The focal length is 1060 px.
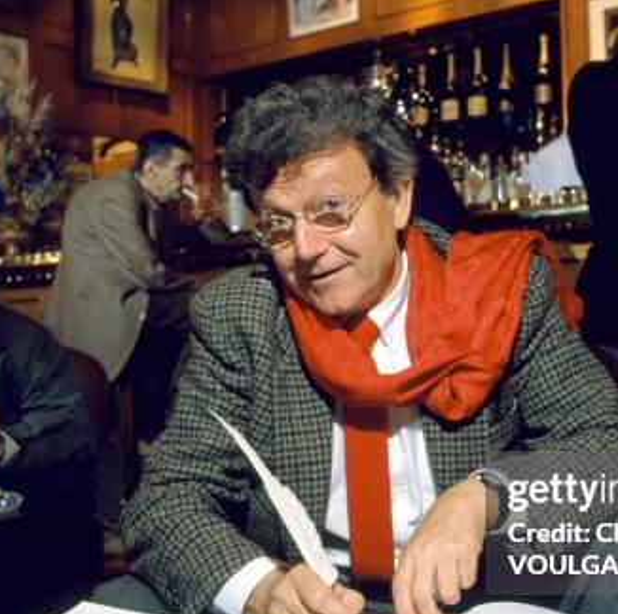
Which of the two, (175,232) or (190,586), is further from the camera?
(175,232)

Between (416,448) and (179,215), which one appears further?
(179,215)

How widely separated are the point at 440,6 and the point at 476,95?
0.53 metres

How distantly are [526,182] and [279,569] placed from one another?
11.5 ft

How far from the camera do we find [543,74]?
5618 millimetres

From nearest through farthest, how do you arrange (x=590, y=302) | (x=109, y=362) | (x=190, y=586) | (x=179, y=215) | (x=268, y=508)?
1. (x=190, y=586)
2. (x=268, y=508)
3. (x=590, y=302)
4. (x=109, y=362)
5. (x=179, y=215)

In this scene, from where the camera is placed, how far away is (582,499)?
4.42 feet

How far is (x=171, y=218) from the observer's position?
15.1 feet

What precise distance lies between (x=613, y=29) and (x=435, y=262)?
3958 mm

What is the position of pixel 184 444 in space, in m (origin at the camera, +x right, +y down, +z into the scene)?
(-0.17, 0.19, 1.47)

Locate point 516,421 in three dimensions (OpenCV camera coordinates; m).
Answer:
(0.31, 0.17, 1.56)

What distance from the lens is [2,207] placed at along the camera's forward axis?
5658mm

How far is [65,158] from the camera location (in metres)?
5.93

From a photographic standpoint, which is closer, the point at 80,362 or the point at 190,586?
the point at 190,586

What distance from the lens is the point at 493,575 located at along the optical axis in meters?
1.42

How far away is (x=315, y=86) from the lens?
154 cm

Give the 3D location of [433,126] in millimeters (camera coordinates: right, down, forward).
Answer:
(709, -1029, 6030)

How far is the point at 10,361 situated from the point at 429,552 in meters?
1.62

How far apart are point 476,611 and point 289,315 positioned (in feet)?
1.80

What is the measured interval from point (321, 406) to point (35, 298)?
3.68 metres

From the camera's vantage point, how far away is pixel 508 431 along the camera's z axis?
155 centimetres

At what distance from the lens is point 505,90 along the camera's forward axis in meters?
5.73

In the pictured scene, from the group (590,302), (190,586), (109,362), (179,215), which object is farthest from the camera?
(179,215)
